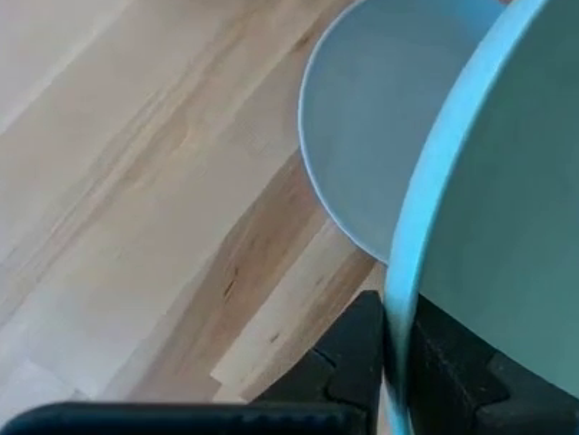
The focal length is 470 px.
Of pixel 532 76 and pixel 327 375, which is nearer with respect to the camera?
pixel 327 375

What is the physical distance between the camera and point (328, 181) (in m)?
0.290

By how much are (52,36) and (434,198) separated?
28.9 centimetres

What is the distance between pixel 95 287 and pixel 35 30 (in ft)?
0.508

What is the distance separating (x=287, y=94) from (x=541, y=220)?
211 millimetres

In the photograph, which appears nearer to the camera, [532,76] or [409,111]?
[532,76]

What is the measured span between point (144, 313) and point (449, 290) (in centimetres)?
21.7

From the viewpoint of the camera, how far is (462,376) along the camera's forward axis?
0.207ft

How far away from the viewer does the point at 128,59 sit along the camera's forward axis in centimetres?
30.1

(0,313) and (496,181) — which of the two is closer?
(496,181)

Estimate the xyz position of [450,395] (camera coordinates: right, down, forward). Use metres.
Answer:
(0.024, 0.026, 0.065)

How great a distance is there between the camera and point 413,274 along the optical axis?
0.086 m

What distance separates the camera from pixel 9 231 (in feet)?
0.933

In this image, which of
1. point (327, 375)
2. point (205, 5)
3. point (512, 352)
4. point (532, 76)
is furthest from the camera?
point (205, 5)

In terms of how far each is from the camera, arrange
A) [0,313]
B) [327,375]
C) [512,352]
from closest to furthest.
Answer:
[327,375]
[512,352]
[0,313]

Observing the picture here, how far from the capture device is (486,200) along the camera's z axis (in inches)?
4.53

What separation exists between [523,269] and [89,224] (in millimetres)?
244

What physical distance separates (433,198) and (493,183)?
40 millimetres

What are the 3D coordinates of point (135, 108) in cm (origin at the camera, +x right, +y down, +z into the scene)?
(-9.2, -6.6, 29.9)

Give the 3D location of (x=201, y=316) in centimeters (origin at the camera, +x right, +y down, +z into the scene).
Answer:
(-5.2, 6.1, 29.1)

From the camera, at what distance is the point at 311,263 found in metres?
0.301

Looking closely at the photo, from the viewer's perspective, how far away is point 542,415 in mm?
41

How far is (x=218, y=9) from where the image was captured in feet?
1.018
